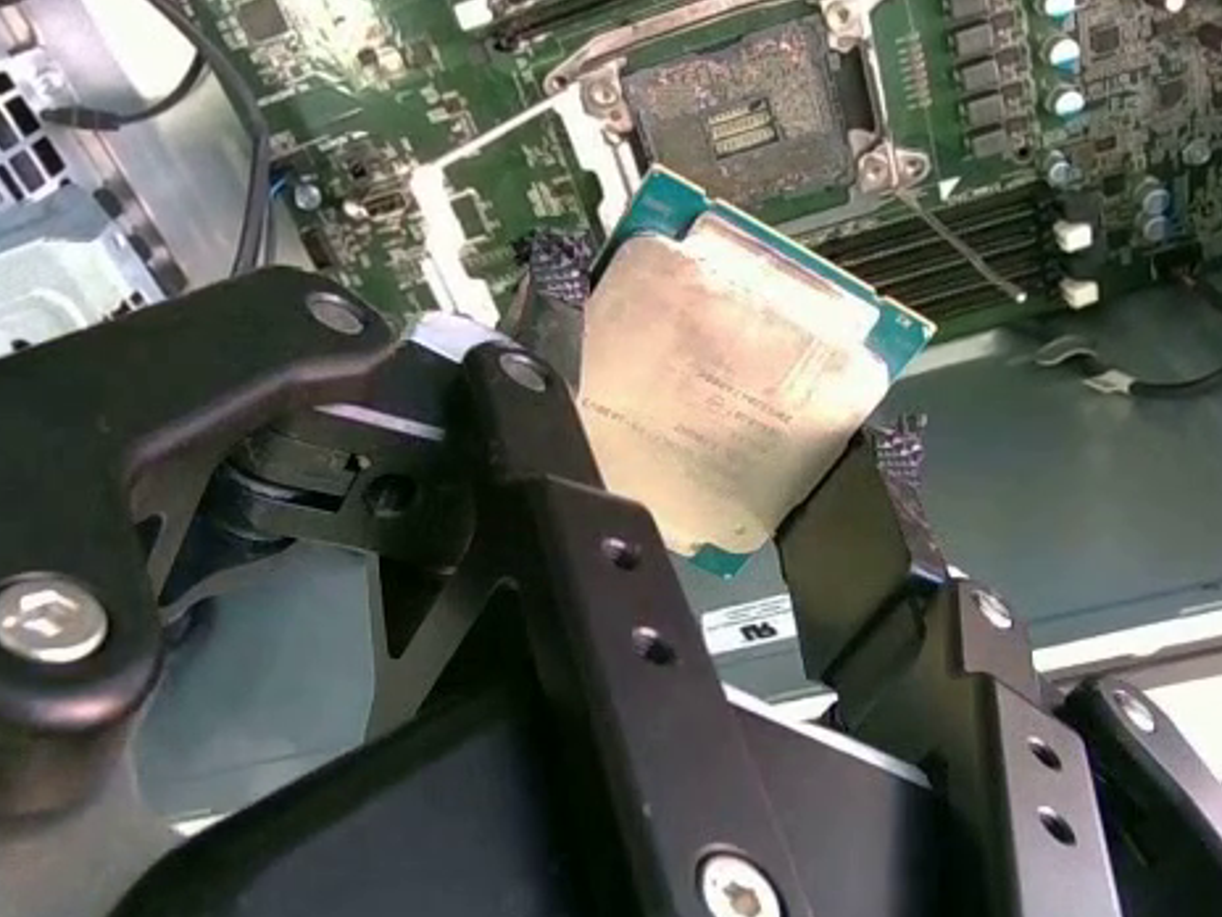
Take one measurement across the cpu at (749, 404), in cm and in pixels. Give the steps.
Real size ≈ 4.1 cm
Edges: (585, 307), (839, 458)
Size in the image = √((839 - 585)² + (458 - 307)²) = 295 px
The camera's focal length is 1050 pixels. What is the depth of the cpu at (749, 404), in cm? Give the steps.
Depth = focal length × real size / size in the image = 1050 × 4.1 / 295 = 14.6 cm
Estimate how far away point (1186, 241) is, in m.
0.327
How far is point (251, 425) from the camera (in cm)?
9.0
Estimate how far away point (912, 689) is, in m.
0.113
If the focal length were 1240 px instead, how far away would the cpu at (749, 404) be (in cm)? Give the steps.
Depth = focal length × real size / size in the image = 1240 × 4.1 / 295 = 17.2 cm
